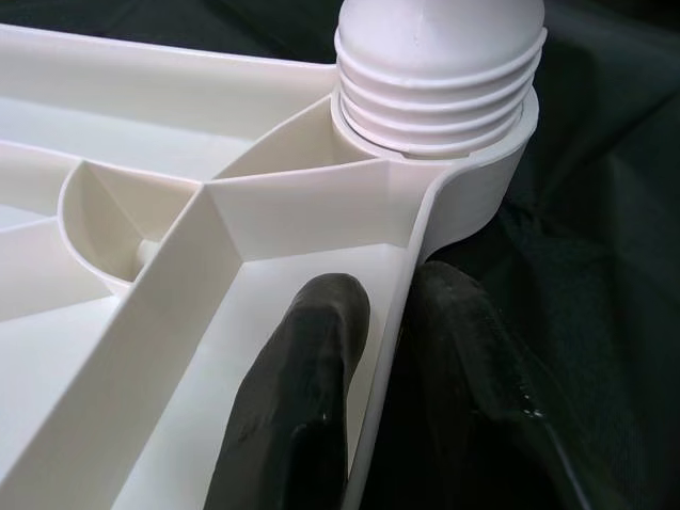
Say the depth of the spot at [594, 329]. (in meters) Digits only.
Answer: 0.107
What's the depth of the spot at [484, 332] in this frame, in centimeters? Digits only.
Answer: 6.7
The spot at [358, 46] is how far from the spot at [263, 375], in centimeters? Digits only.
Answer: 8.0
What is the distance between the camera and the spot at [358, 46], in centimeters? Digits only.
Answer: 10.3
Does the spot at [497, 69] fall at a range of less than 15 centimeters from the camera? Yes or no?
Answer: Yes.
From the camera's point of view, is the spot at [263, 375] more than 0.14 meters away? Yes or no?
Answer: No.
